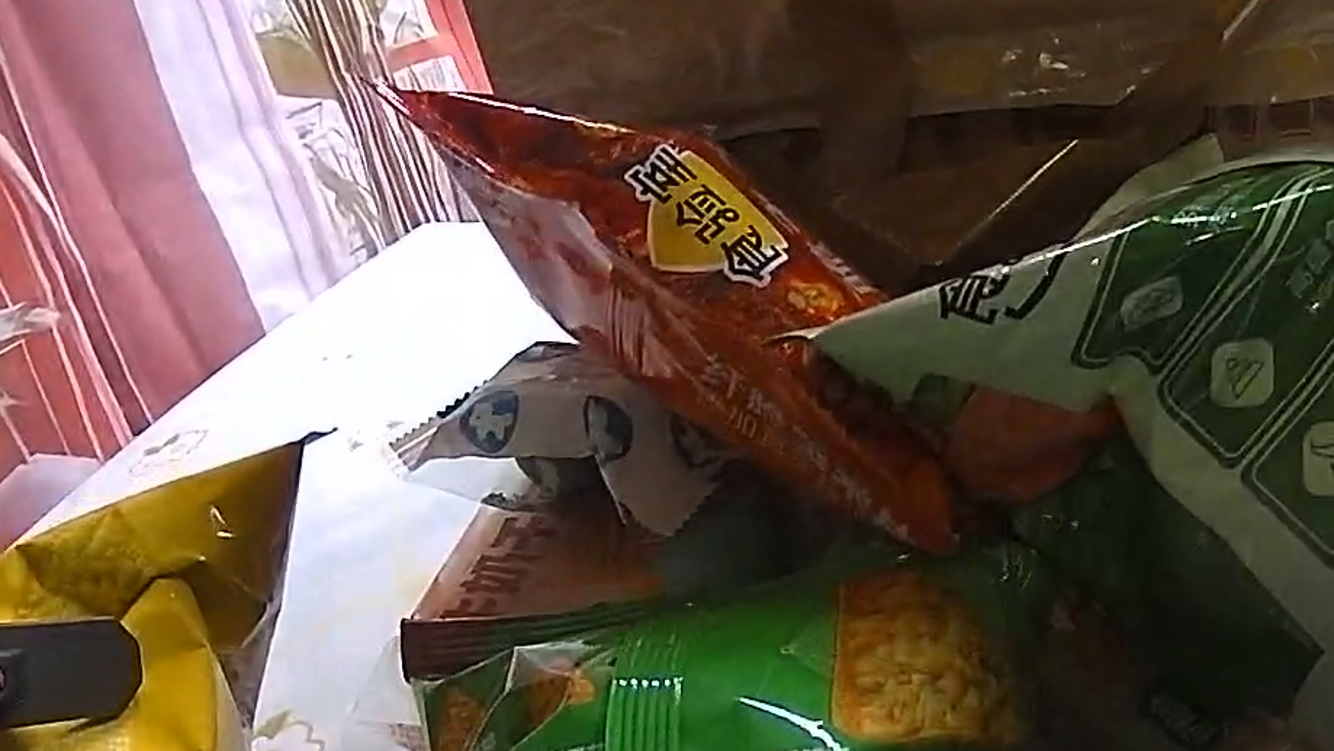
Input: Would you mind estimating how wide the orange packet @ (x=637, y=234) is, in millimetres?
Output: 42
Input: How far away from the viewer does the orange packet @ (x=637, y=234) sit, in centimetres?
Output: 18.2
